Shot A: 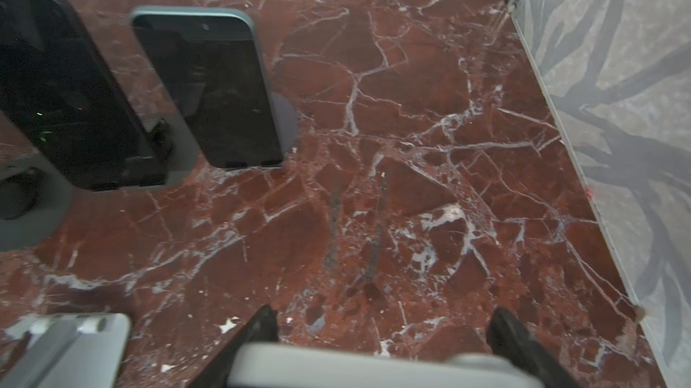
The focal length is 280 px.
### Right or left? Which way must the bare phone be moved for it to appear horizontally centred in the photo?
right

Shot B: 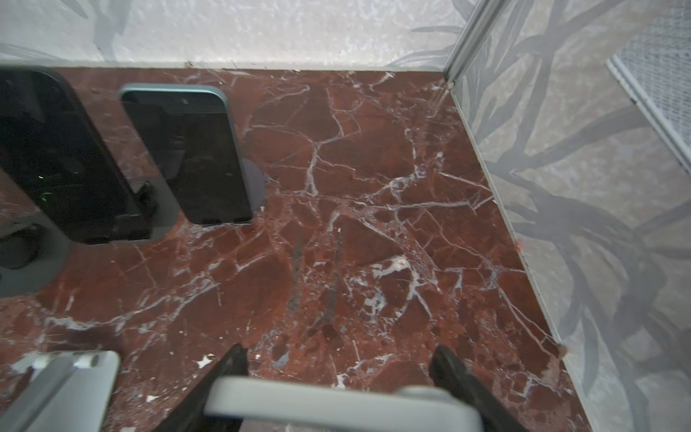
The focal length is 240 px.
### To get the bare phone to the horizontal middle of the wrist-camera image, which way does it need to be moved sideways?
right

